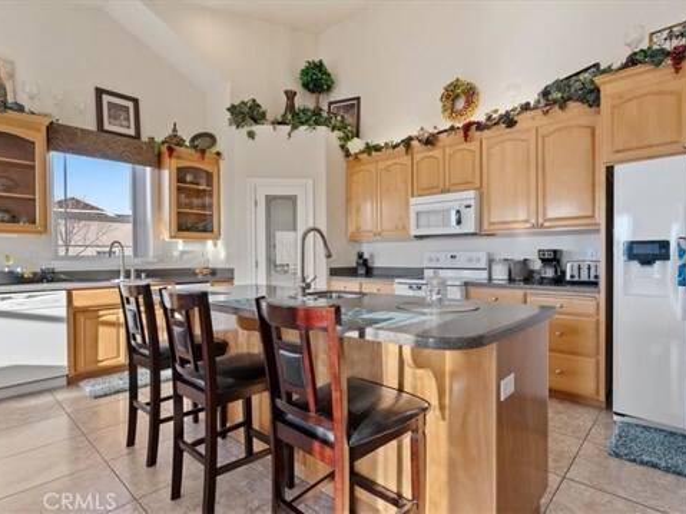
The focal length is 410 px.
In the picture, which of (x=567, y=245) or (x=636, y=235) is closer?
(x=636, y=235)

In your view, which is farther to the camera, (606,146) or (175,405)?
(606,146)

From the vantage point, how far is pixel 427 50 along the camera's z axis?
4752 millimetres

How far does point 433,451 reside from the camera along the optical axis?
5.19 ft

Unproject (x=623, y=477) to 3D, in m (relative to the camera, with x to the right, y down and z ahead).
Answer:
(1.48, 1.16, 2.08)

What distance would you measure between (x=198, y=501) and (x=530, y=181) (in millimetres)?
3346

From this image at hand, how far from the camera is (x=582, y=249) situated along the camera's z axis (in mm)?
3533

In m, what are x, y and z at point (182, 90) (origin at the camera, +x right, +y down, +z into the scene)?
(-1.96, -2.05, 5.28)

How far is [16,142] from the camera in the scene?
3.96 m

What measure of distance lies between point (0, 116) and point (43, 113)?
551 millimetres

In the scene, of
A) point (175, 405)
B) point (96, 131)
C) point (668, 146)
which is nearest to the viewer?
point (175, 405)

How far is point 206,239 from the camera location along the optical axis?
5246 millimetres

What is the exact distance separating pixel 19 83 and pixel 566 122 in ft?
16.7

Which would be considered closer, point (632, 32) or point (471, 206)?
point (632, 32)

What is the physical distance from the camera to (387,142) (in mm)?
4958

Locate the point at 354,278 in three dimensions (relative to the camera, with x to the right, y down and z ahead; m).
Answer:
(0.15, 0.25, 4.83)

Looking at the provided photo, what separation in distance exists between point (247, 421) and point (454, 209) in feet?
9.06

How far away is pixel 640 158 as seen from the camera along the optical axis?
2641 mm

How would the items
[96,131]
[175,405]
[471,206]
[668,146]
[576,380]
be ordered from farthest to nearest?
[96,131]
[471,206]
[576,380]
[668,146]
[175,405]

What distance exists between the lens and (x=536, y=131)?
11.4 feet

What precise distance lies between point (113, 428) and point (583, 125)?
13.6ft

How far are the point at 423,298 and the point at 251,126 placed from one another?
3.42m

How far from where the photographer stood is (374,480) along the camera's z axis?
186 centimetres
